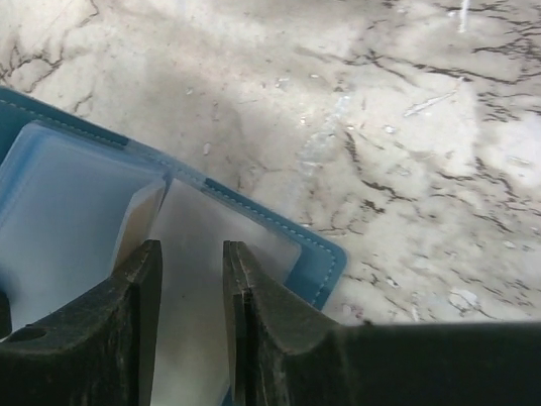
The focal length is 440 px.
The camera's distance to the point at [183, 344] comes out to 6.2 inches.
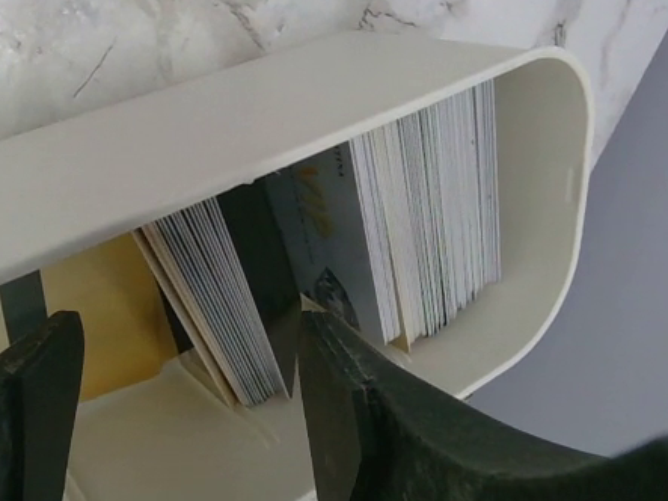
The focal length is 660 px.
The camera's distance to the point at [137, 147] comes out to 5.9 inches.
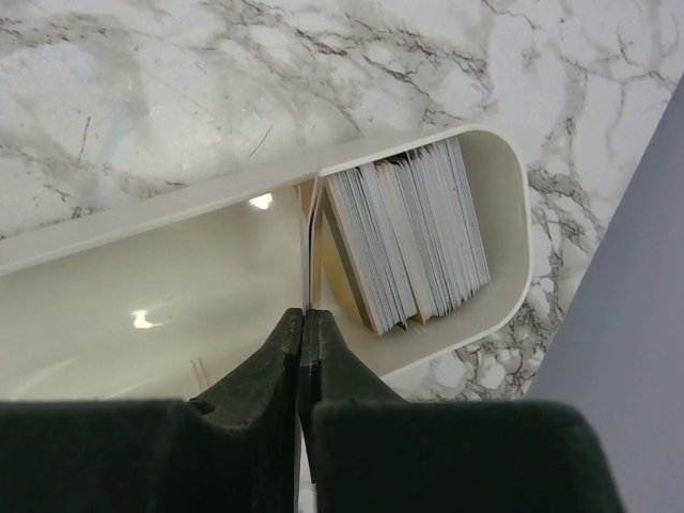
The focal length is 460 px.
The camera's distance to the point at [347, 55] comes out to 10.0 inches.
